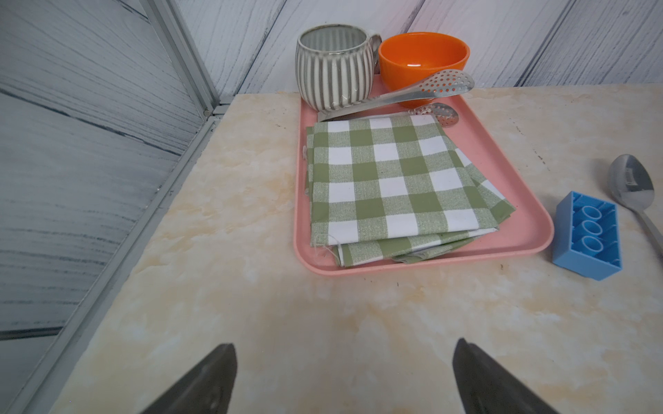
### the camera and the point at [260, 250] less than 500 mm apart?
Yep.

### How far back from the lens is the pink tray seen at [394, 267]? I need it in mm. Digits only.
177

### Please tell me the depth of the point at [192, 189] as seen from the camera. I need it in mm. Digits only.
261

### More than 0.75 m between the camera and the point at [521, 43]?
Nope.

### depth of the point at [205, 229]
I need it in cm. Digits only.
22.7

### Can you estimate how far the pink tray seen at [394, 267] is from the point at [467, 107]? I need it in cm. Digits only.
24.8

